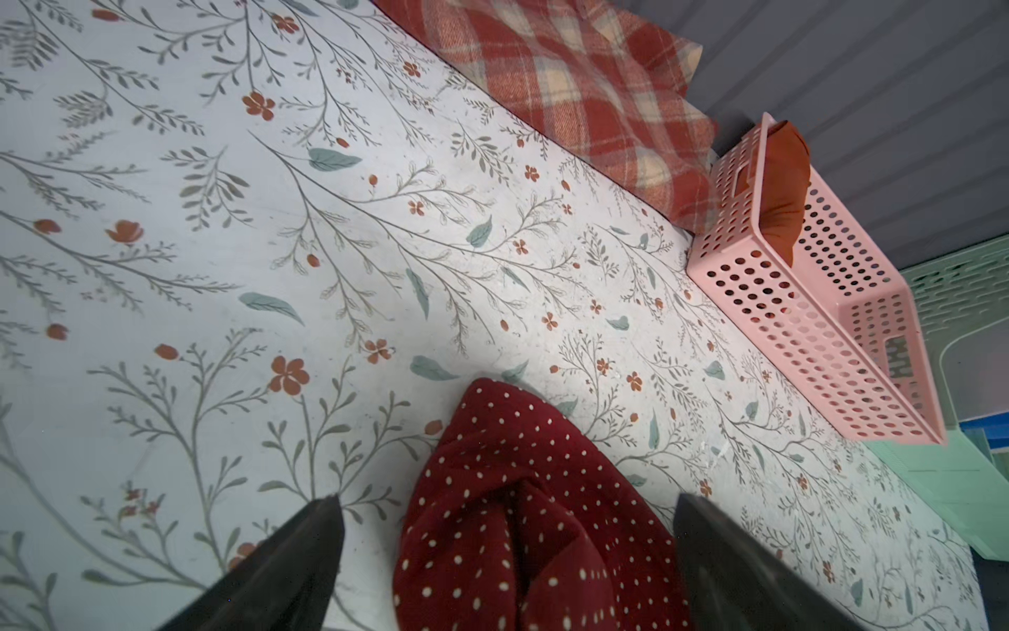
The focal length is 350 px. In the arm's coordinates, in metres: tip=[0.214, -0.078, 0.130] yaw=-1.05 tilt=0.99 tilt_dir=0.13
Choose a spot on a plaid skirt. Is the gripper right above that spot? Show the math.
Plaid skirt: at (590, 82)
Where the gripper would land: (392, 498)
Offset right in the picture: about 0.146 m
Offset up in the picture: about 0.360 m
Picture right, in the arm's axes = (cos(yaw), sin(yaw)) = (cos(-1.05), sin(-1.05)) = (0.498, -0.867)
Picture up, in the arm's axes = (-sin(yaw), cos(yaw)) = (0.867, 0.498)
Move = offset right * picture right + offset up * picture up = 0.146 * (0.498, -0.867) + 0.360 * (0.867, 0.498) = (0.385, 0.053) m
Target = tip + move = (0.214, -0.078) + (0.385, 0.053) = (0.599, -0.025) m
Length of the move = sqrt(0.385^2 + 0.053^2) = 0.389 m
Lined up (within 0.02 m)? 0.389 >= 0.02, so no
